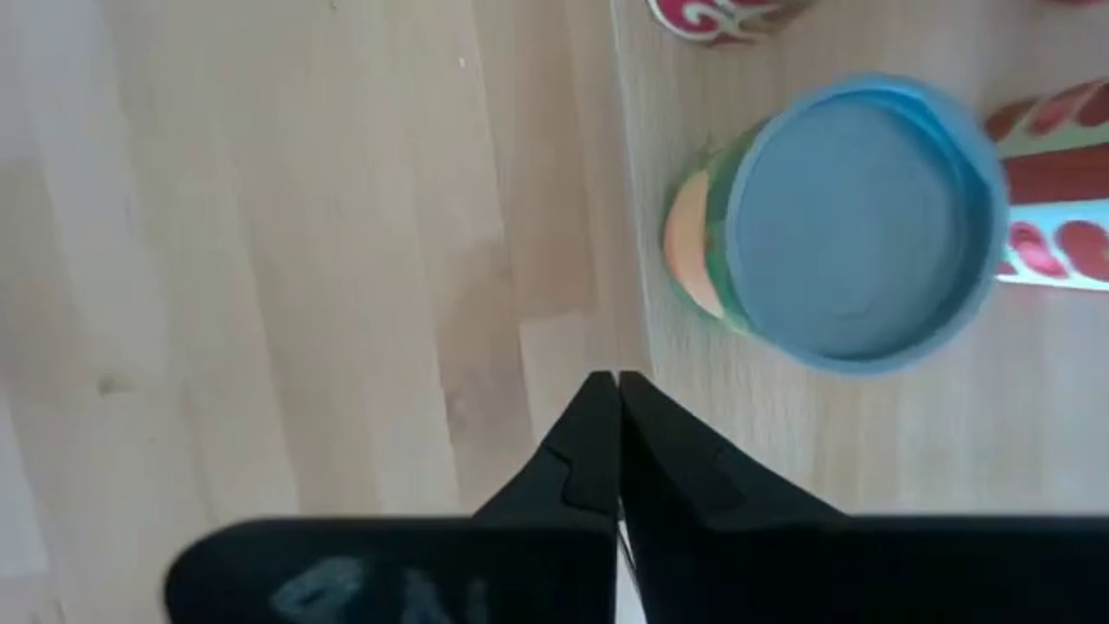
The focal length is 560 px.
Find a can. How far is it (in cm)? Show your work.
Location: (834, 231)
Opposite edges: (775, 116), (918, 357)
Apparent size = √((918 - 775)² + (357 - 116)²) = 280 px
True size ≈ 5.9 cm
Distance from the camera = focal length × true size / apparent size = 560 × 5.9 / 280 = 11.8 cm
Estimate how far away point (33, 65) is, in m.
0.286
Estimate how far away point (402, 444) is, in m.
0.325
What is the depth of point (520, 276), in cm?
32.0
